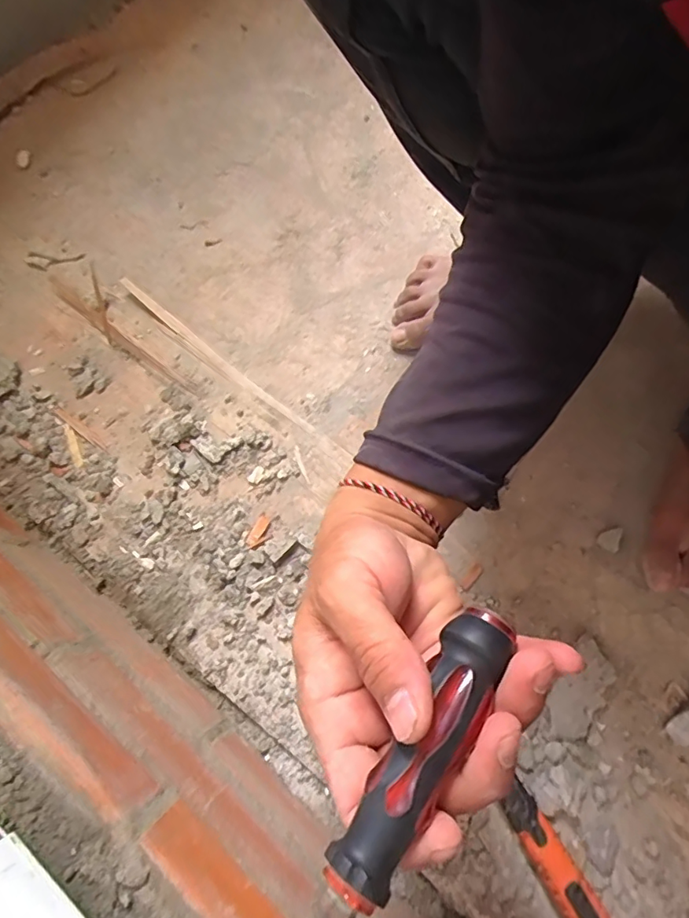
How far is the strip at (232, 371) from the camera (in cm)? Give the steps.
Edge pixels: (120, 282), (345, 459)
Real size: about 30.0 cm
Apparent size = sqrt((345 - 120)^2 + (459 - 282)^2) = 286 px
Focal length: about 530 px
Distance = focal length * real size / apparent size = 530 * 30.0 / 286 = 55.6 cm
